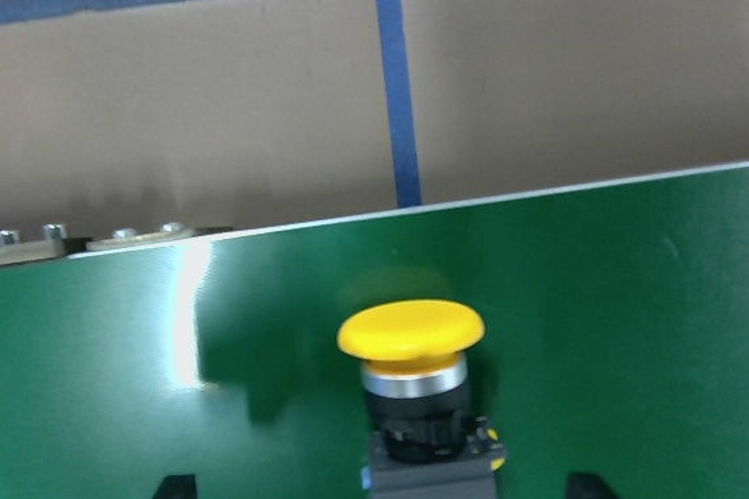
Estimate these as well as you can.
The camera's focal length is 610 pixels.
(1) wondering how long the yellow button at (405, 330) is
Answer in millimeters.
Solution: 43 millimeters
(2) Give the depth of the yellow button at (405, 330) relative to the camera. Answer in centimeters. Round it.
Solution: 17 centimeters
